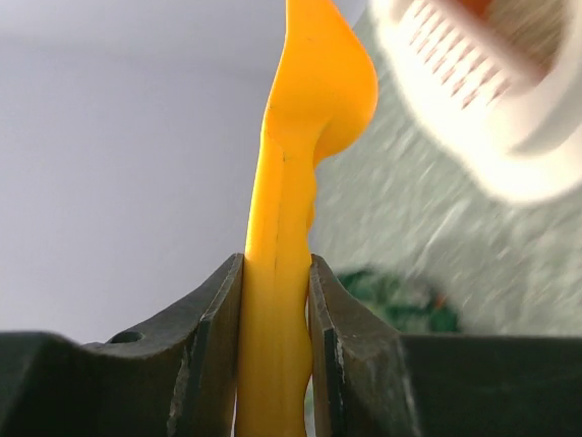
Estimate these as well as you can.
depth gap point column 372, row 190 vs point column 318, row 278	48 cm.
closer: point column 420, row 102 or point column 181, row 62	Point column 420, row 102.
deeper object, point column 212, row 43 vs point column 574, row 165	Point column 212, row 43.
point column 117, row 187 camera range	81 cm.
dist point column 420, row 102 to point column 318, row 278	22 cm.
